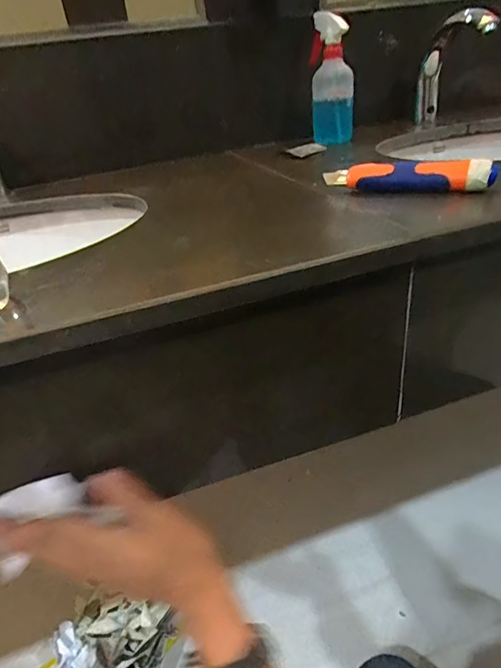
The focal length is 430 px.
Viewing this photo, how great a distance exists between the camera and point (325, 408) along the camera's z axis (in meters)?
0.407

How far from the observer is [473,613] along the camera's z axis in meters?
0.831

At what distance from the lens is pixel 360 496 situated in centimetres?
129.5

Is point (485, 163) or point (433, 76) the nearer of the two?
point (485, 163)

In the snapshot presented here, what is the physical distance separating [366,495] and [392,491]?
3.07 inches

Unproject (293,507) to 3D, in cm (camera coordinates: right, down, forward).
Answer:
(13.2, 52.6, 129.2)

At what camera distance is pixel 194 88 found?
749 millimetres

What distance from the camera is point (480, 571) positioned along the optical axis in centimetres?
88.2

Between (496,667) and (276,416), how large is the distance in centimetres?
75.0

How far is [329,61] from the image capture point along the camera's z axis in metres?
0.689

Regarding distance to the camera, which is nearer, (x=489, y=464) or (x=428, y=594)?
(x=428, y=594)

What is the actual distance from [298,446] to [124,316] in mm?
220

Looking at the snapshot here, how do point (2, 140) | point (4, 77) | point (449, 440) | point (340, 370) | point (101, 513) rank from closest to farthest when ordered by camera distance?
point (101, 513), point (340, 370), point (4, 77), point (2, 140), point (449, 440)

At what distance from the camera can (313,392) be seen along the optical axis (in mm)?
397

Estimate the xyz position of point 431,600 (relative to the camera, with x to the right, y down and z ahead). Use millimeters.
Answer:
(364, 536, 857)

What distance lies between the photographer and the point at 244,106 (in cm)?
77.9

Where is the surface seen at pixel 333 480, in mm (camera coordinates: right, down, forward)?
(251, 442, 1281)

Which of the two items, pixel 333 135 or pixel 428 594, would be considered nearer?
pixel 333 135

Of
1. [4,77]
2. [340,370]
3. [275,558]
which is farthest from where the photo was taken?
[275,558]

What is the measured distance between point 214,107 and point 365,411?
63.6 centimetres

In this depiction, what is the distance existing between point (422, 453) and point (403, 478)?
0.106m

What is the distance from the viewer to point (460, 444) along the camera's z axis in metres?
1.267

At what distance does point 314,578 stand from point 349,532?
0.127 m
